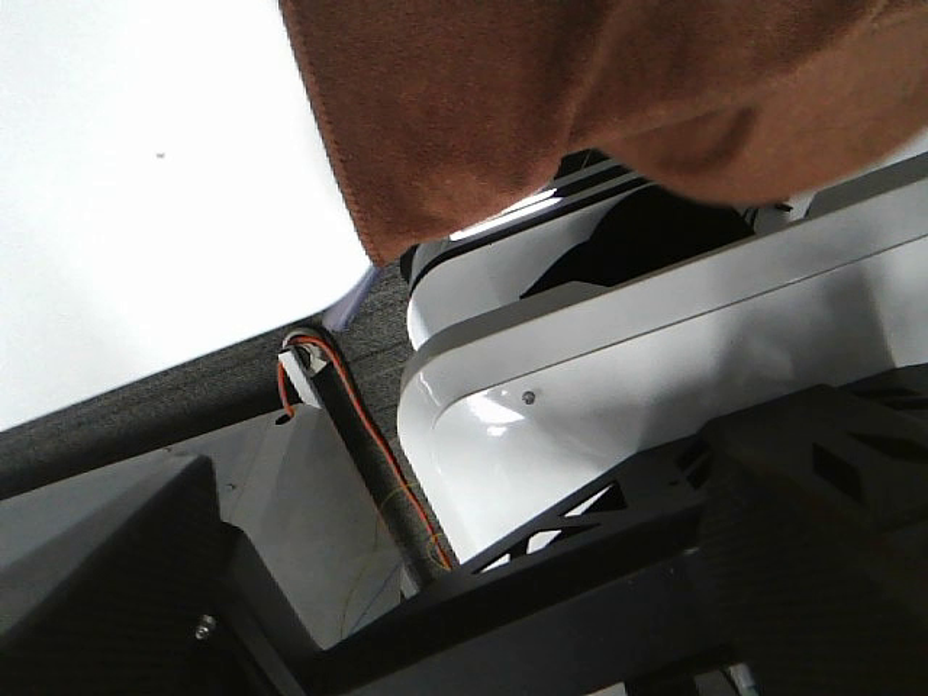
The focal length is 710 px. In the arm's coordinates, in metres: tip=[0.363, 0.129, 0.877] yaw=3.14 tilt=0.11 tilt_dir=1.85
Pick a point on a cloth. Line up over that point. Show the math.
Cloth: at (551, 102)
Spot straight below the gripper: (442, 216)
Offset right in the image ≈ 0.035 m
Offset up in the image ≈ 0.040 m
Image right, in the arm's axes = (cos(yaw), sin(yaw)) = (cos(3.14), sin(3.14)) = (-1.000, 0.002)
Image up, in the arm's axes = (-sin(yaw), cos(yaw)) = (-0.002, -1.000)
Move = offset right × image right + offset up × image up = 0.035 × (-1.000, 0.002) + 0.040 × (-0.002, -1.000) = (-0.035, -0.040) m
New position = tip + move = (0.363, 0.129) + (-0.035, -0.040) = (0.328, 0.089) m
Distance to move = √((-0.035)² + (-0.040)²) = 0.053 m
Lined up to begin with (within 0.02 m)? 0.053 ≥ 0.02, so no
